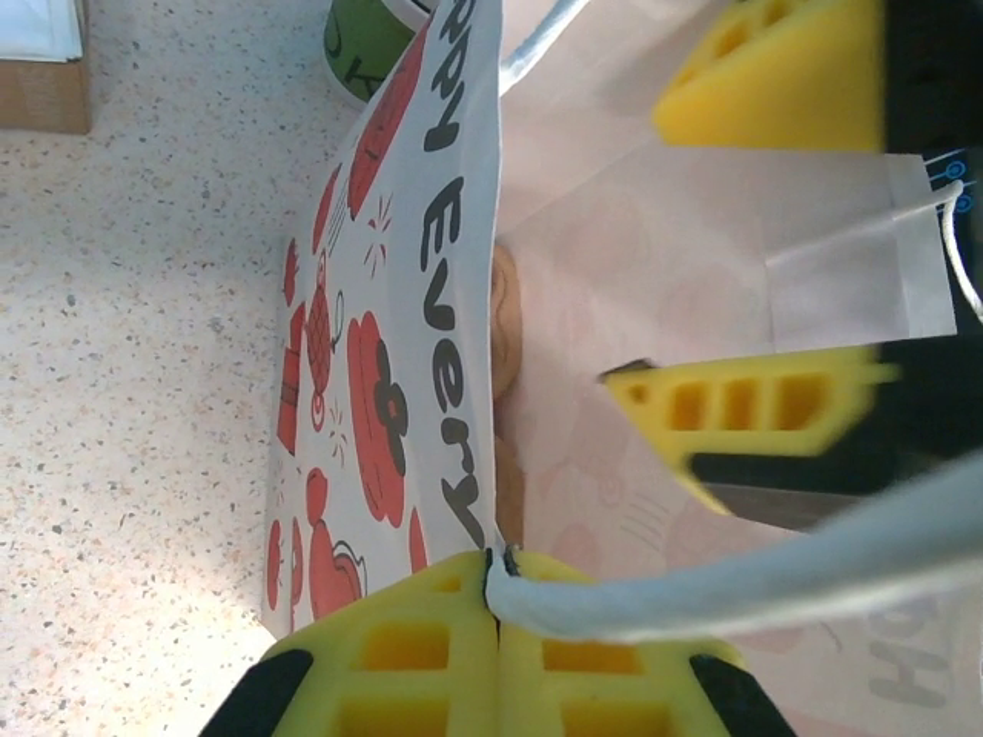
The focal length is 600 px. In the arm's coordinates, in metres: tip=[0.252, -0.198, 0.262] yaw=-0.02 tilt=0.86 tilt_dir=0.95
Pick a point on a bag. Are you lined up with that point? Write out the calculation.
Bag: pixel (357, 495)
Going straight down, the gripper lands at: (499, 587)
Gap right in the picture ≈ 0.006 m (as if seen from straight overhead; perspective puts the point's pixel left of the landing spot)
Gap up in the picture ≈ 0.013 m
Picture right, in the arm's axes = (cos(yaw), sin(yaw)) = (cos(-0.02), sin(-0.02)) = (1.000, -0.020)
Picture up, in the arm's axes = (-sin(yaw), cos(yaw)) = (0.020, 1.000)
Move = gap right · picture right + gap up · picture up = 0.006 · (1.000, -0.020) + 0.013 · (0.020, 1.000) = (0.006, 0.013) m
New position = tip + move = (0.252, -0.198) + (0.006, 0.013) = (0.258, -0.185) m
Distance to move = √(0.006² + 0.013²) = 0.014 m
Lined up (within 0.02 m)? 0.014 < 0.02, so yes
